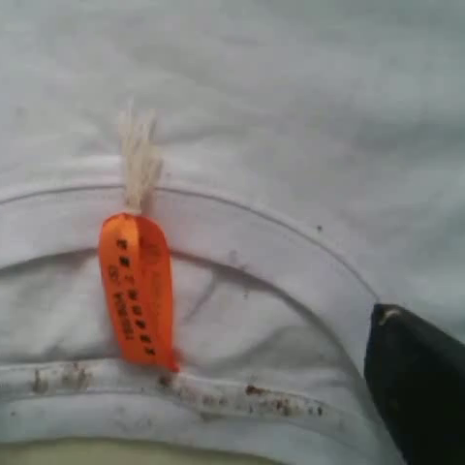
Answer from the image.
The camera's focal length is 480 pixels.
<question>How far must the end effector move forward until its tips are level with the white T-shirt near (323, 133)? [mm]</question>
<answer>39</answer>
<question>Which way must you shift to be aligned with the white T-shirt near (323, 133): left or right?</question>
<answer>right</answer>
